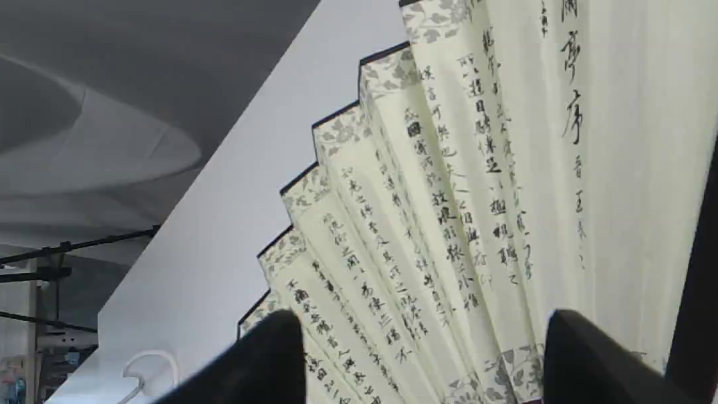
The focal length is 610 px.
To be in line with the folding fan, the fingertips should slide three centimetres right.
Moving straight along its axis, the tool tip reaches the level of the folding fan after sixteen centimetres.
